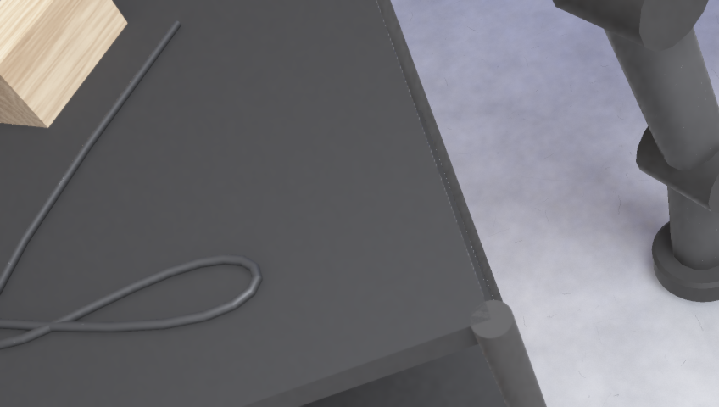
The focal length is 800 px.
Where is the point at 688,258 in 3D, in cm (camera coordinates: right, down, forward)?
(34.1, 5.7, 83.3)

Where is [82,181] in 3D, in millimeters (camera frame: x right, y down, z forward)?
(-134, -11, 388)

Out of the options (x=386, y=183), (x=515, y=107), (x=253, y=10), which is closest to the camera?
(x=386, y=183)

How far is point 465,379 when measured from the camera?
464mm

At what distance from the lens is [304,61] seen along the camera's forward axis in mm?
388

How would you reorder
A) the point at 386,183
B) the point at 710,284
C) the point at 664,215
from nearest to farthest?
the point at 386,183
the point at 710,284
the point at 664,215

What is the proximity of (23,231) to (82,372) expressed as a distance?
3.87 inches

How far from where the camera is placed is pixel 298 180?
339mm

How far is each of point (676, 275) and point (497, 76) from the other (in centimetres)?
43.4

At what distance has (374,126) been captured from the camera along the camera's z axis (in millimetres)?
344

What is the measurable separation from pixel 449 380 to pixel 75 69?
273 millimetres

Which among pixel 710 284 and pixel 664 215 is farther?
pixel 664 215

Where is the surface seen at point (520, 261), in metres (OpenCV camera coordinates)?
(0.192, 0.069, 0.959)

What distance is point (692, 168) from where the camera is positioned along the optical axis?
0.71m

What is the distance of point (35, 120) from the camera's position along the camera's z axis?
0.42 metres

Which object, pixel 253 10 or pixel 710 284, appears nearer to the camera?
pixel 253 10

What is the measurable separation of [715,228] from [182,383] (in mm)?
643

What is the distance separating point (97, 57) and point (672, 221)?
59.5cm

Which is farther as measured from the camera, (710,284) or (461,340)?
(710,284)

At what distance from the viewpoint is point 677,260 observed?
0.85 meters

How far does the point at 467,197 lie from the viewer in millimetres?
1045

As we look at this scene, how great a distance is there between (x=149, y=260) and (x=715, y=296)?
0.68 meters

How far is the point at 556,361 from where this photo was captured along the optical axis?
867mm
